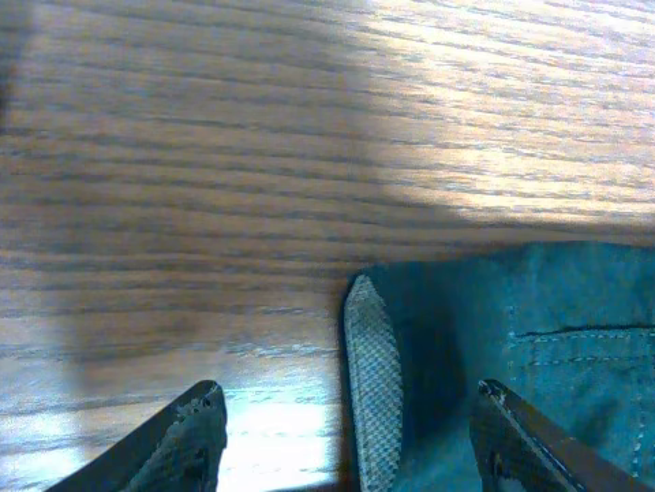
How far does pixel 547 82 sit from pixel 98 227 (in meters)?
0.14

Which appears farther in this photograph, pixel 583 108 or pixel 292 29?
pixel 583 108

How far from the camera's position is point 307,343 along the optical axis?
124 mm

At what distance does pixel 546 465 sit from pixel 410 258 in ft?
0.24

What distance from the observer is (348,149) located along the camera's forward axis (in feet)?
0.41

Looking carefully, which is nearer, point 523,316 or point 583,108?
point 523,316

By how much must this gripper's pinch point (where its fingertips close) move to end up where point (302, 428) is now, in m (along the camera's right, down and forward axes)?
(-0.011, 0.017, 0.028)

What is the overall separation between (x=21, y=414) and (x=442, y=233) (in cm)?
11.9

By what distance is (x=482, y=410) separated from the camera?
90 millimetres

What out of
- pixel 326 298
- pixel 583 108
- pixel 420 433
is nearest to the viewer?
pixel 420 433

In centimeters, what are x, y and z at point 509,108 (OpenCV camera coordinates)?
(5.9, -4.4, 13.9)

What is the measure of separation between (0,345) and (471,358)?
11.3 cm

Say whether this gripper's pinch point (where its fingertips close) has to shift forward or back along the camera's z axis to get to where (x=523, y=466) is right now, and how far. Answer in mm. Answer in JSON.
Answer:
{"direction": "back", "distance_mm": 25}

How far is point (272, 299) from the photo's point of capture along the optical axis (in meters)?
0.12

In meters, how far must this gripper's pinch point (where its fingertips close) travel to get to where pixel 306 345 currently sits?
0.03

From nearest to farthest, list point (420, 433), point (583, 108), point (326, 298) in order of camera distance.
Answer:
point (420, 433) → point (326, 298) → point (583, 108)

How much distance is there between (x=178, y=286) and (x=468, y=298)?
0.245ft

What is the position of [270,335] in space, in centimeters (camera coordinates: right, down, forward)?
(-1.5, 2.4, 12.1)

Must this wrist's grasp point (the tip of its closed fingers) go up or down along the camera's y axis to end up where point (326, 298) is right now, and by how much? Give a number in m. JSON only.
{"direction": "up", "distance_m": 0.019}

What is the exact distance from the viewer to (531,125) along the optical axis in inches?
5.57

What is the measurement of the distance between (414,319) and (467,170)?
55 mm

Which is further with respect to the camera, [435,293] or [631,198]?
[631,198]

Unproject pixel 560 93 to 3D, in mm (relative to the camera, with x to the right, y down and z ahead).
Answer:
(78, -51, 144)

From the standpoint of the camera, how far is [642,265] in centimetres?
13.2

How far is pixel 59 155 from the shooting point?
109mm

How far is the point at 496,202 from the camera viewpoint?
0.454 feet

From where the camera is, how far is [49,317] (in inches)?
4.26
